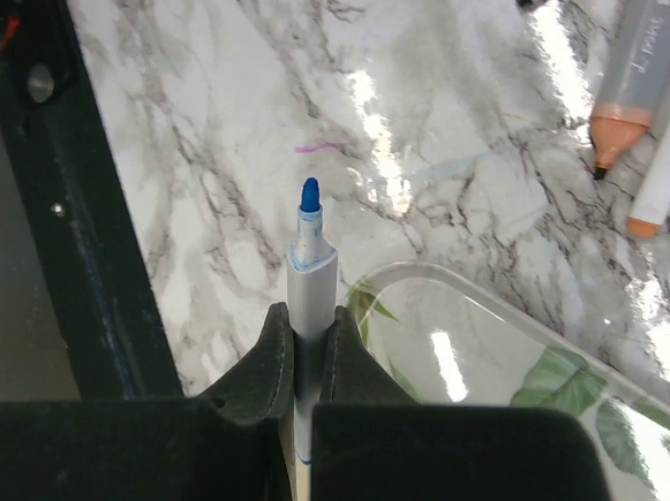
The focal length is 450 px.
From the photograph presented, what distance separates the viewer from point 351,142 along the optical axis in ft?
0.844

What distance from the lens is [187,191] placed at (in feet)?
1.035

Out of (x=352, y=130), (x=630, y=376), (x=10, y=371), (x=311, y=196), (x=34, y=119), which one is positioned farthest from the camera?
(x=10, y=371)

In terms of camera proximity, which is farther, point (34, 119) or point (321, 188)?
point (34, 119)

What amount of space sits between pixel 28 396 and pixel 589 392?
47.7cm

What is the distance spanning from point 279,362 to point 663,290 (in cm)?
18.8

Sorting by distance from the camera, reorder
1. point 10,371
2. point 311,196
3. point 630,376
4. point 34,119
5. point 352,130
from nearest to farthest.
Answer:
point 311,196 → point 630,376 → point 352,130 → point 34,119 → point 10,371

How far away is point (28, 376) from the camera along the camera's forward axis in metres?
0.426

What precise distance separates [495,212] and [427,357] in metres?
0.085

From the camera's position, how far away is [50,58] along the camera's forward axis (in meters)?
0.357

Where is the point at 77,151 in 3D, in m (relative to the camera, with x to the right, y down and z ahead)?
(-0.205, -0.079, 0.360)

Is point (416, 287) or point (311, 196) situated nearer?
point (311, 196)

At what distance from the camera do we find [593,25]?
0.200 meters

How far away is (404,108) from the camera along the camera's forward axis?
241mm

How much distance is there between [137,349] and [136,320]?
0.077ft

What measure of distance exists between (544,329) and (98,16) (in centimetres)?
36.8

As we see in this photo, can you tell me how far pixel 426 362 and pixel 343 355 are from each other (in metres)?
0.158

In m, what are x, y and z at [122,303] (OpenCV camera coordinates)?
(-0.168, 0.042, 0.357)

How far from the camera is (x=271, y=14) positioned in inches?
10.67

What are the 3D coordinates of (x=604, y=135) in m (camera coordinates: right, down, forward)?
(0.115, -0.049, 0.192)

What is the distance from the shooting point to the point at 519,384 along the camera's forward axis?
0.737ft

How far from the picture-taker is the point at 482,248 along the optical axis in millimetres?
231

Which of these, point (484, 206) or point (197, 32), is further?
point (197, 32)
